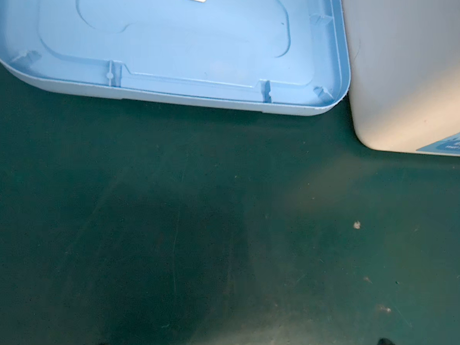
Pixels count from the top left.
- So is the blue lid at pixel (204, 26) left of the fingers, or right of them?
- Left.
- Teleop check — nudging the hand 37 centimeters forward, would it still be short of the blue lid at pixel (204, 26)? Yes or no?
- No.
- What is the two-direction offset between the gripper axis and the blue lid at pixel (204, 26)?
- Left 2.5 centimeters, up 10.4 centimeters.
